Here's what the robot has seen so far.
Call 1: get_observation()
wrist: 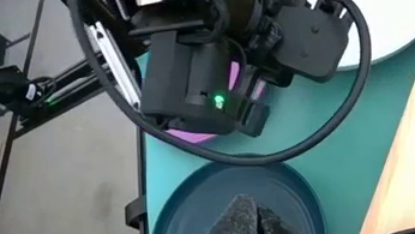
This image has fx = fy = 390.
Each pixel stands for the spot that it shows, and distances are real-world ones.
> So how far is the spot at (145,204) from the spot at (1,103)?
roughly 14.3 inches
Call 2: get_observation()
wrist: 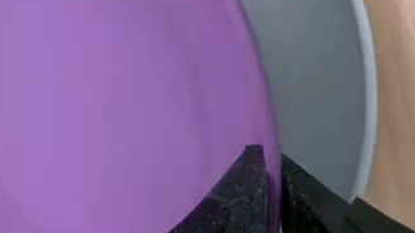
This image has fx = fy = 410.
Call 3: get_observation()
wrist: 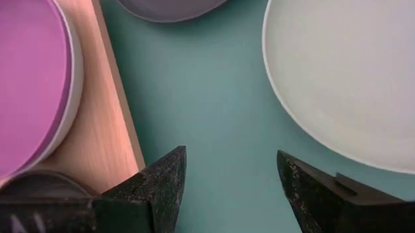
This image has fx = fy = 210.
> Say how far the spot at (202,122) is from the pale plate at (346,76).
roughly 5.1 inches
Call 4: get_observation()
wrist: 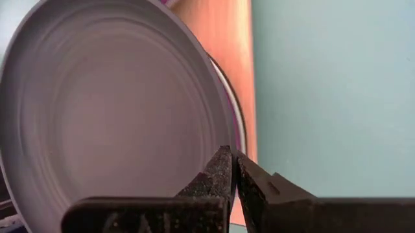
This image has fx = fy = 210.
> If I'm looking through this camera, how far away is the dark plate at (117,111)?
roughly 5.7 inches
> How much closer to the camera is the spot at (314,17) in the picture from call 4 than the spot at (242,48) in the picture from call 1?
5.1 inches
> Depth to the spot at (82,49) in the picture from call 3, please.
roughly 8.7 inches
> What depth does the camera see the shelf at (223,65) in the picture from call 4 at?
roughly 7.5 inches
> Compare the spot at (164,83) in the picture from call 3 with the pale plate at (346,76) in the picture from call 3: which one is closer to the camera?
the pale plate at (346,76) in the picture from call 3
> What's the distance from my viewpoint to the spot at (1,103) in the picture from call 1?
roughly 26.8 inches
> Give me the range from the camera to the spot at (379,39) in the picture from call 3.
roughly 6.4 inches
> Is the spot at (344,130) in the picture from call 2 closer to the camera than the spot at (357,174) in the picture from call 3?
yes
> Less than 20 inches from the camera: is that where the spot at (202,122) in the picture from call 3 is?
yes
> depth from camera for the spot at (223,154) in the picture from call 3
roughly 8.1 inches
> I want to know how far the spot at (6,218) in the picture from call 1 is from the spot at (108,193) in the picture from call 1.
roughly 28.4 inches
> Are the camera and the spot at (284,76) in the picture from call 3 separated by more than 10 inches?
no
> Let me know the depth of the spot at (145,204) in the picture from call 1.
roughly 19.4 inches
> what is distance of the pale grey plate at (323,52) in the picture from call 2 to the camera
roughly 5.6 inches
